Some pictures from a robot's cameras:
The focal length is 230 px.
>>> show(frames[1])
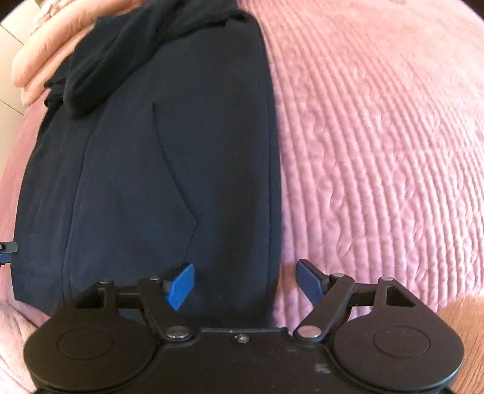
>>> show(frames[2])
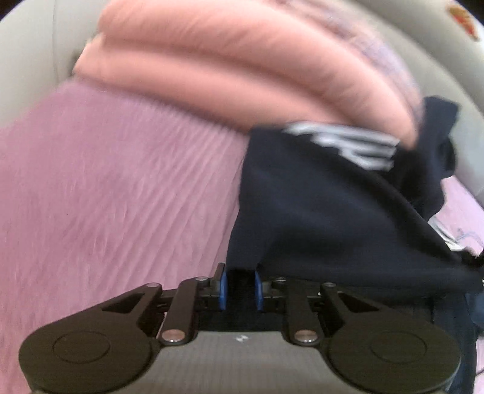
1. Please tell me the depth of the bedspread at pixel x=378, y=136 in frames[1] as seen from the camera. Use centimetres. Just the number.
15.9
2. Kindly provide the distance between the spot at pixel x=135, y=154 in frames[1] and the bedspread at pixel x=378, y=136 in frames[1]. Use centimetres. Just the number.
22.7
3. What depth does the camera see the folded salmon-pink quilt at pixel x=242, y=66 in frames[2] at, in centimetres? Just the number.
26.6
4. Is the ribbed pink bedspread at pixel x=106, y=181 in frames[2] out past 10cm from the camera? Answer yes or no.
yes
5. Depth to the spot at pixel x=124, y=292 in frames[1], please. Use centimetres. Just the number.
8.1
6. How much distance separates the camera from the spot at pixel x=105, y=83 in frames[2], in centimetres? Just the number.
29.2
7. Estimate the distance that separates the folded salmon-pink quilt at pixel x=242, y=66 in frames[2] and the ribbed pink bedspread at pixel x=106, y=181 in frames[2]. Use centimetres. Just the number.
23.1
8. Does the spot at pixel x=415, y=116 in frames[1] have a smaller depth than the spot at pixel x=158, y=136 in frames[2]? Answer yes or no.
yes
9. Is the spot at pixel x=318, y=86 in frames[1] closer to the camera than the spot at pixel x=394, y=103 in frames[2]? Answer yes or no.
yes
